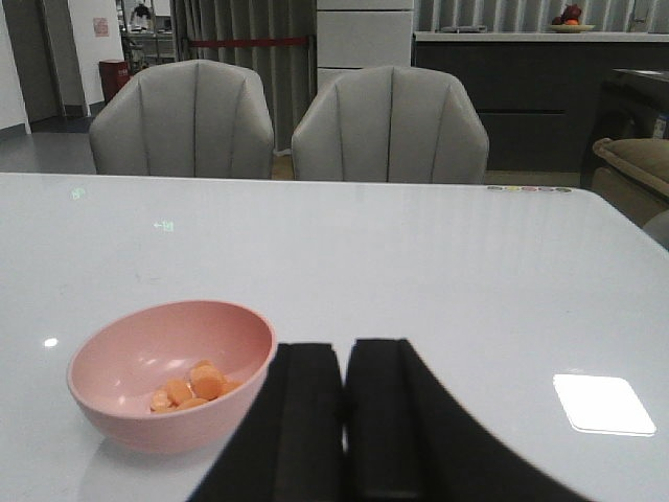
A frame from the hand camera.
For the pink bowl, the width is one hundred twenty-eight millimetres.
